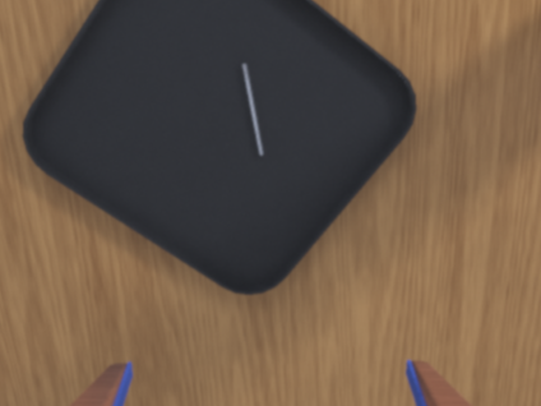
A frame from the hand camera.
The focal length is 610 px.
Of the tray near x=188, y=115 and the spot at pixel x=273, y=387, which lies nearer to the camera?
the tray near x=188, y=115
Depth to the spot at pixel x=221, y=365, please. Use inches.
18.0 inches
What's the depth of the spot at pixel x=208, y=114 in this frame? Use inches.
15.1 inches
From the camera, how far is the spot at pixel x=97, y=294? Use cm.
43.2 centimetres
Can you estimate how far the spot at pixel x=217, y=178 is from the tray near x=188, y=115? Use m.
0.046 metres
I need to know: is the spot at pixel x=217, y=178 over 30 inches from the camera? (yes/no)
no
